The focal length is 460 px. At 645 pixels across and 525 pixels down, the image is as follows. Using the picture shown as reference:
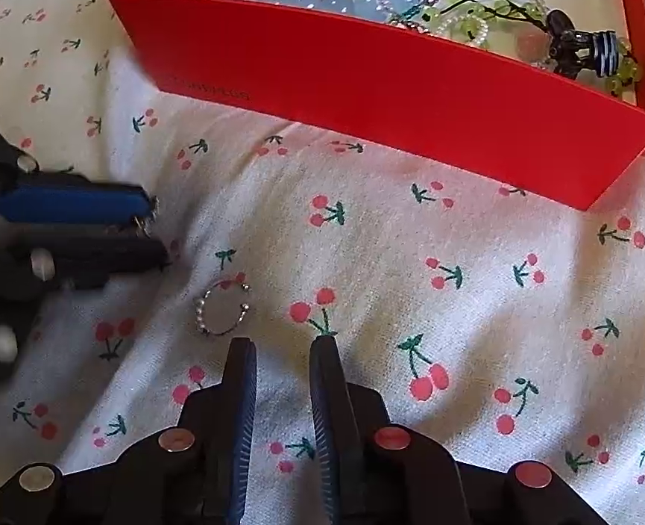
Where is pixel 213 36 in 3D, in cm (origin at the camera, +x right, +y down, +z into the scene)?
(-3.4, -7.2, 13.1)

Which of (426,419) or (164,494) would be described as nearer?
(164,494)

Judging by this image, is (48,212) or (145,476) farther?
(48,212)

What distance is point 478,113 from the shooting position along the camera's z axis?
0.124 m

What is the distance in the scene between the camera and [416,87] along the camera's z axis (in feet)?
0.409

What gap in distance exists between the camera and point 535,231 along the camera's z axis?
0.464ft

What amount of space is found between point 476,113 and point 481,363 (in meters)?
0.072

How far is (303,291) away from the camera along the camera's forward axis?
0.135 meters

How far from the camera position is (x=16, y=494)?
0.057 metres

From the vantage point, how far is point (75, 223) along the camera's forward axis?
0.450ft

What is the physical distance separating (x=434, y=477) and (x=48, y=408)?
0.409 ft

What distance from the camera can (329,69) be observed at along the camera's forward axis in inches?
5.12

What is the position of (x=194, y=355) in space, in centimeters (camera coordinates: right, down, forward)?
(-3.8, 2.8, 13.2)

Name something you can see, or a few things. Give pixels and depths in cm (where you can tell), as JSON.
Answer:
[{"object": "red box", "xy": [393, 97], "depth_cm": 13.2}, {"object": "little pearl ring", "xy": [224, 305]}]

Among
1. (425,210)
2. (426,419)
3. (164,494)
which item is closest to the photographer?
(164,494)

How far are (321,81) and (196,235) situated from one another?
64mm

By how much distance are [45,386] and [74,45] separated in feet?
0.511

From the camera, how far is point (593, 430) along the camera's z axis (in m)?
0.112
